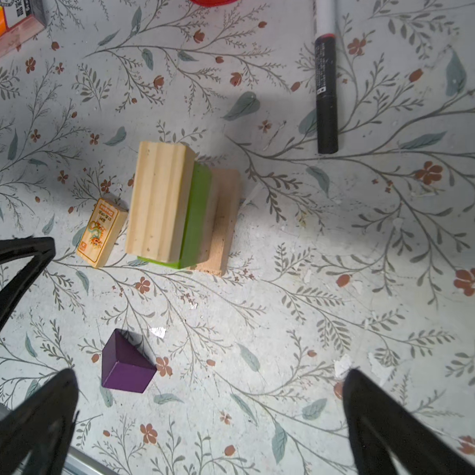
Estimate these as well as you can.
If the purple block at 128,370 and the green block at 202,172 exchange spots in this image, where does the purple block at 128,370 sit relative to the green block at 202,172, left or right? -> right
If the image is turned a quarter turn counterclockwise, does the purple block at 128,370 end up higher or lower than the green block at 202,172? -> lower
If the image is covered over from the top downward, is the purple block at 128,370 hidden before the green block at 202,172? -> no
